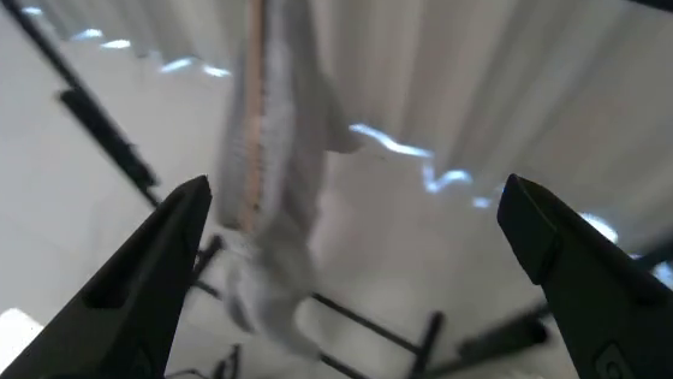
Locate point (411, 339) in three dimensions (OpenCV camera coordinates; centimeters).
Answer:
(21.6, 43.4, 111.4)

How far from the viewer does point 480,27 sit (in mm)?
898

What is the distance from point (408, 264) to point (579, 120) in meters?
0.610

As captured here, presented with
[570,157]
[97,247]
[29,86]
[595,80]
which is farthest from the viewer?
[29,86]

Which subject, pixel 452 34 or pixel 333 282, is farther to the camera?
pixel 333 282

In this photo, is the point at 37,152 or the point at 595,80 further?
the point at 37,152

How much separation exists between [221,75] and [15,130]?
0.817m

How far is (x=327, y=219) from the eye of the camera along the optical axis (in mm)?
1304

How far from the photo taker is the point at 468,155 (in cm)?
119.6

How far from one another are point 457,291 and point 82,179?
133.8 centimetres

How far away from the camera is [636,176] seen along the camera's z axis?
101.5cm

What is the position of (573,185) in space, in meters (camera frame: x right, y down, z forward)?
(0.684, -0.010, 1.126)

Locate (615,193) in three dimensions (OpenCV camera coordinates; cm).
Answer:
(78.0, 1.0, 108.8)

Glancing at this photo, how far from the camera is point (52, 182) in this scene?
1329 mm

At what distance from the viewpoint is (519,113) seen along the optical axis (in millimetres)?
981

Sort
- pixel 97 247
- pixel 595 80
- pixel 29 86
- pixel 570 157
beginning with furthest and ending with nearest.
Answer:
pixel 29 86 → pixel 97 247 → pixel 570 157 → pixel 595 80

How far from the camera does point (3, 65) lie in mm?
1632

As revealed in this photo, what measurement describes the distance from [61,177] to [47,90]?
0.489 metres

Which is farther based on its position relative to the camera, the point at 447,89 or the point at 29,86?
the point at 29,86

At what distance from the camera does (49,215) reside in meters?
1.261

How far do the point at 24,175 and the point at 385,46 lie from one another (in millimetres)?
1321

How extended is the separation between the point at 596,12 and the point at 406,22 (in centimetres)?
42.1

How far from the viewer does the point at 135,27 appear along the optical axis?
5.070ft
